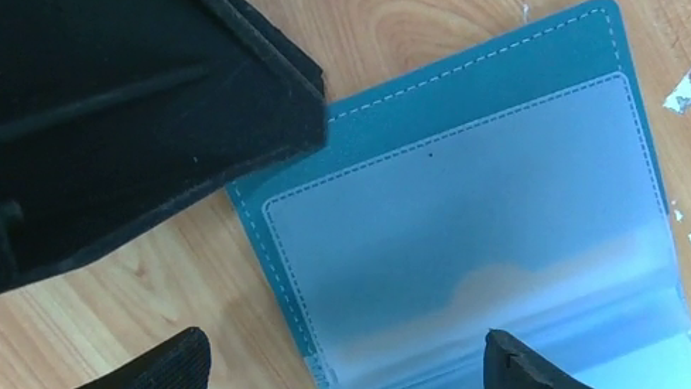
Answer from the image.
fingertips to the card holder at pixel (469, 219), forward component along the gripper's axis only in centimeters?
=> 2.8 cm.
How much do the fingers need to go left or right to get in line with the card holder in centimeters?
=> 3.1 cm to the right, roughly.
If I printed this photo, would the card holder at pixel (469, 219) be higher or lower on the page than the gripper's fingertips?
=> In the photo, the card holder at pixel (469, 219) appears higher than the gripper's fingertips.
